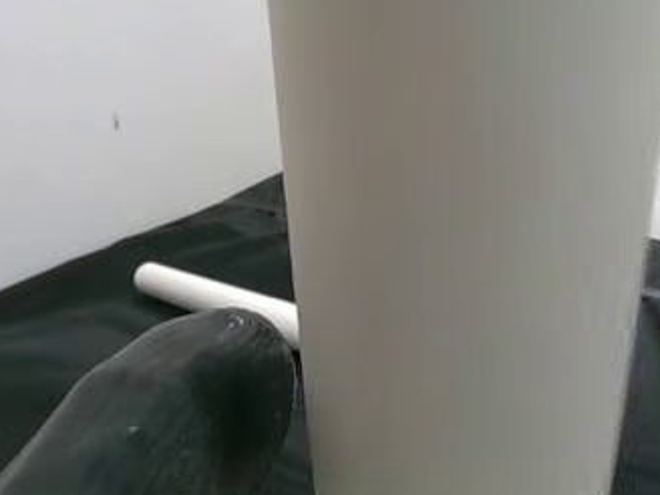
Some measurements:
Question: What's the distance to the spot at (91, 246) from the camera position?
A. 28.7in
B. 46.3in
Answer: A

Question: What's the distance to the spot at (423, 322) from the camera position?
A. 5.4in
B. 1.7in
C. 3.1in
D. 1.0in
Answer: C

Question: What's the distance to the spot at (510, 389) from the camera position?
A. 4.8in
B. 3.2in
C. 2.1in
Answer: B

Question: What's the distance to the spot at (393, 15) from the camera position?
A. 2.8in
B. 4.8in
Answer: A

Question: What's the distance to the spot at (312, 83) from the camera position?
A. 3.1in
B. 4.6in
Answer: A

